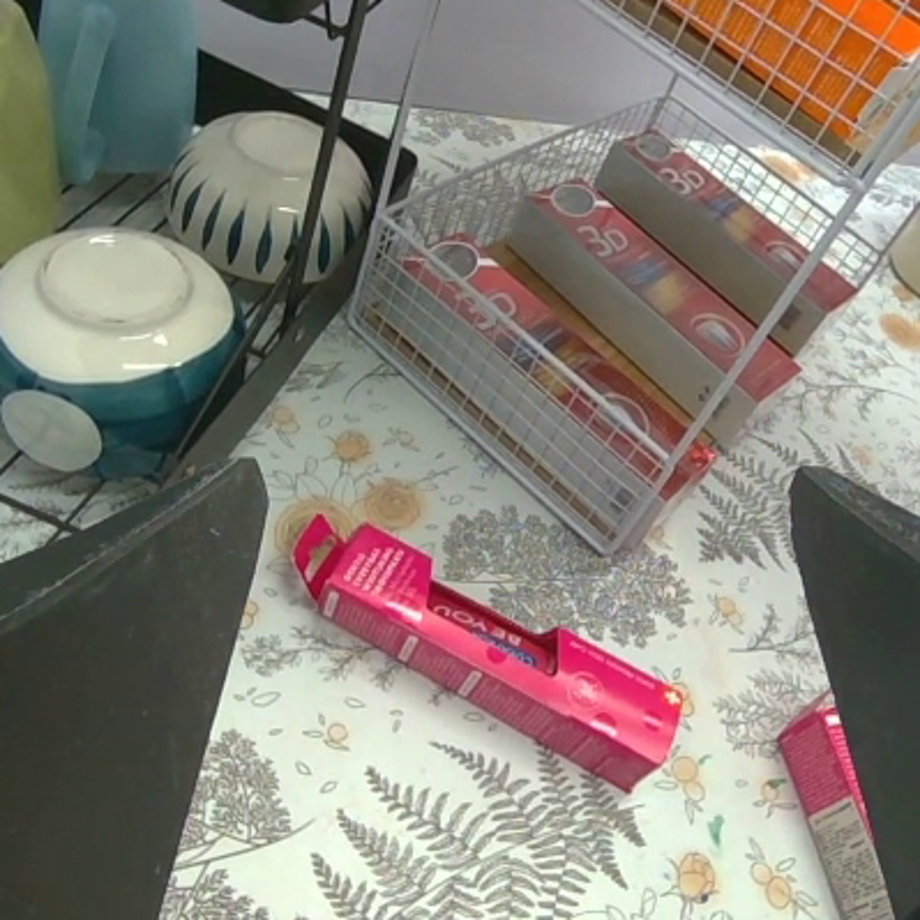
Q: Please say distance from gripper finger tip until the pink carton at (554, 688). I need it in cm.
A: 24.9 centimetres.
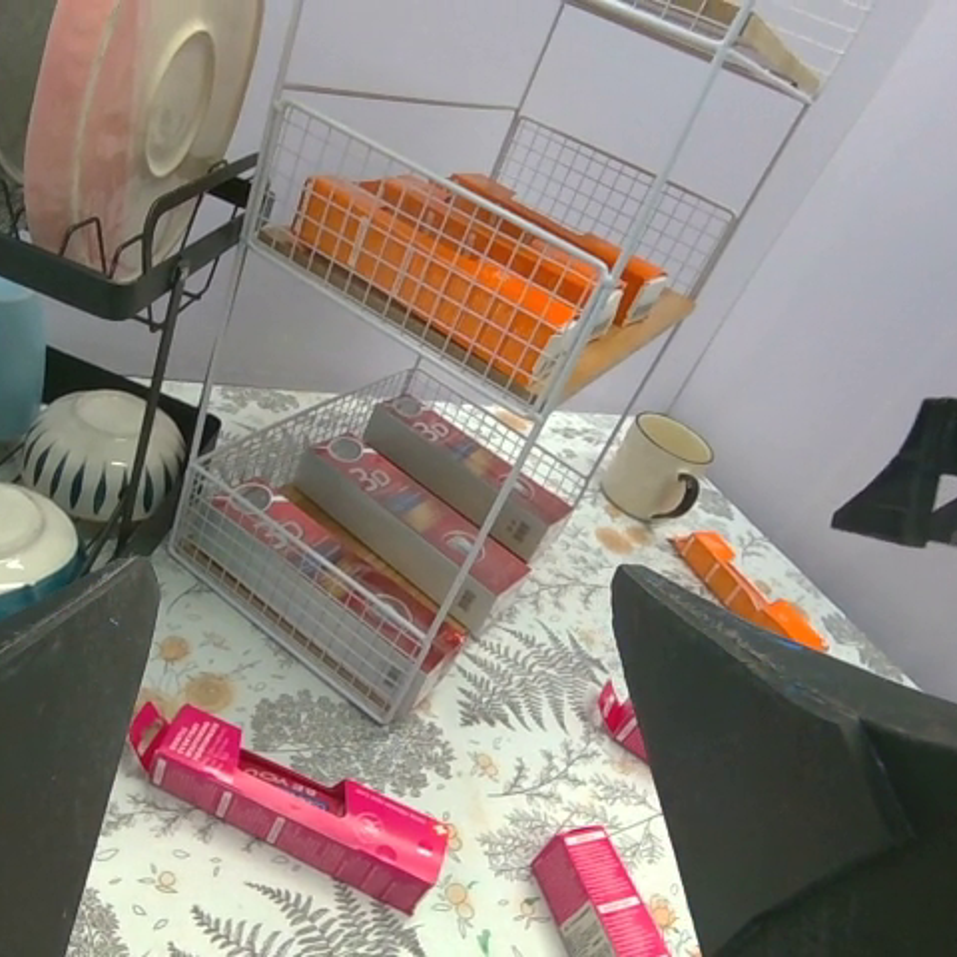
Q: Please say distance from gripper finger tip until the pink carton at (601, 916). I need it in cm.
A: 34.9 centimetres.
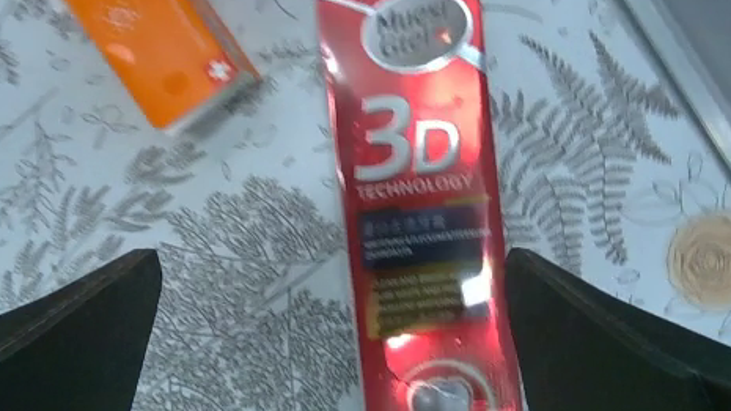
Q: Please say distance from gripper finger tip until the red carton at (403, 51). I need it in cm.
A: 9.0 centimetres.
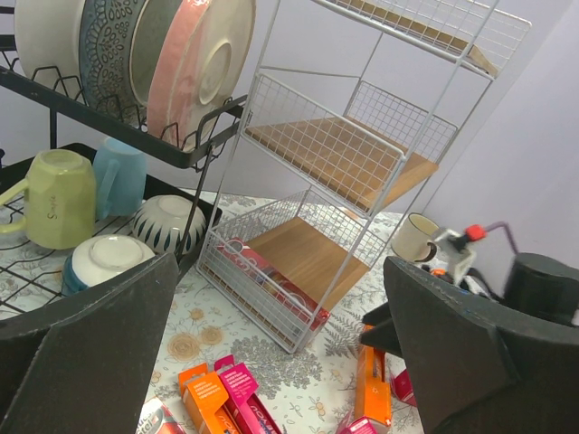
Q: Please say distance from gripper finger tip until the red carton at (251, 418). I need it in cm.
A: 29.0 centimetres.
